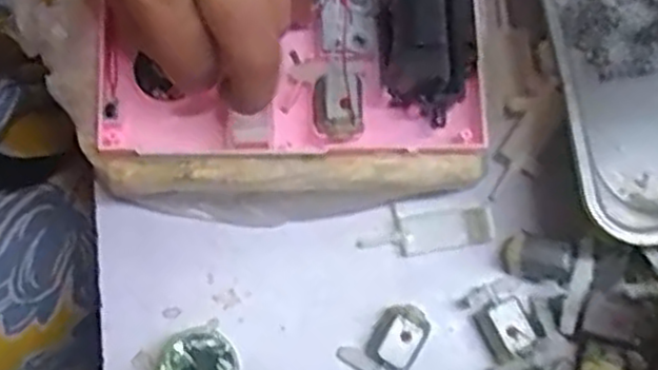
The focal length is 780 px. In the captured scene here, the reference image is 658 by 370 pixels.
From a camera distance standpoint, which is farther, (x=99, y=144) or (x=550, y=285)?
(x=550, y=285)

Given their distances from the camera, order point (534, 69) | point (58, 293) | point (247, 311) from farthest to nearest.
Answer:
point (58, 293)
point (534, 69)
point (247, 311)

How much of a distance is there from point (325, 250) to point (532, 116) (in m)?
0.11

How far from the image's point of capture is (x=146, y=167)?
31.9 centimetres

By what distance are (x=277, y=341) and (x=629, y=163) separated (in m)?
0.18

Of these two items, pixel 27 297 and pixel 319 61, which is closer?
pixel 319 61

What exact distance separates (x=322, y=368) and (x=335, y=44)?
14.2cm

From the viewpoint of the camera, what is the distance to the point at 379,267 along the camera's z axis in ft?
1.19

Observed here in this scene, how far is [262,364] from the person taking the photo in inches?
13.63

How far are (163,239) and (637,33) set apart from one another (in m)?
0.24

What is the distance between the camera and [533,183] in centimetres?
37.8

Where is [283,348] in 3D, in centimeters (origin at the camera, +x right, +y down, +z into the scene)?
(-2.1, 7.3, 34.9)

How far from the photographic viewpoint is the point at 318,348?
1.150ft

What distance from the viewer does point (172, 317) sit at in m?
0.34

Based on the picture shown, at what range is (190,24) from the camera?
0.28 meters

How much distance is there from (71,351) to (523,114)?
1.002ft

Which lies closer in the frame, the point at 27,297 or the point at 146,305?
the point at 146,305

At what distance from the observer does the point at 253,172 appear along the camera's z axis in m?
0.32

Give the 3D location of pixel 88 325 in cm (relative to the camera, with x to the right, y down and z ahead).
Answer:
(-14.7, 8.6, 46.4)

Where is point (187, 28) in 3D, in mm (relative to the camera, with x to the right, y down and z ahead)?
(-51, -56, 277)

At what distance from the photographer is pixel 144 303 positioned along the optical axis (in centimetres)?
34.5

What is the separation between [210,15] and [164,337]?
0.15m

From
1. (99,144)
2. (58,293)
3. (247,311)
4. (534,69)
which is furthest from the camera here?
(58,293)
